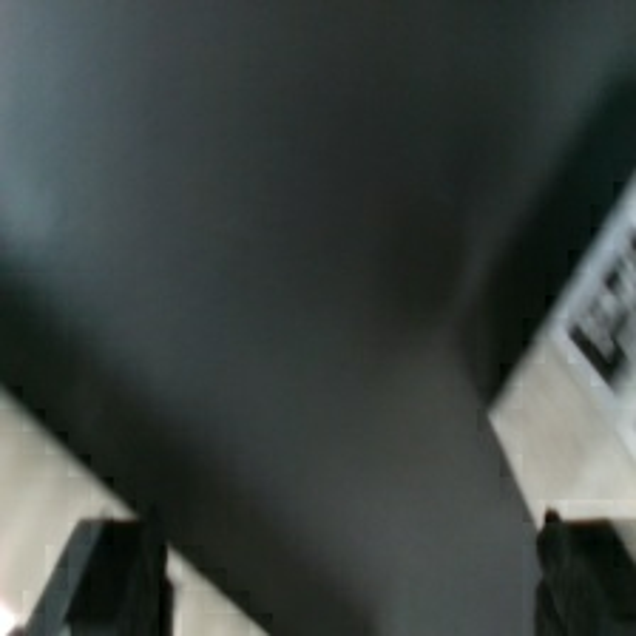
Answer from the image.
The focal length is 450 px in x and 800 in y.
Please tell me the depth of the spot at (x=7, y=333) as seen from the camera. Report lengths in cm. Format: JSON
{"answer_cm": 11.3}
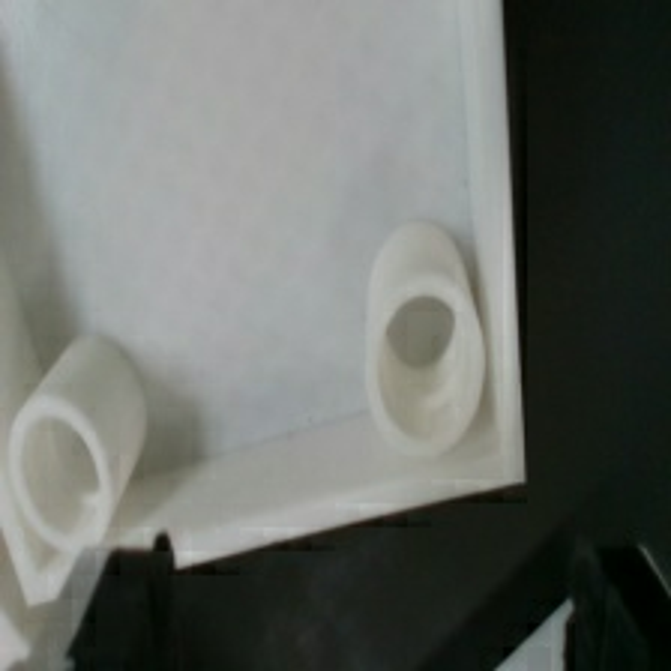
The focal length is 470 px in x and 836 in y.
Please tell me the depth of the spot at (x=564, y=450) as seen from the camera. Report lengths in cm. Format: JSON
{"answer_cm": 16.6}
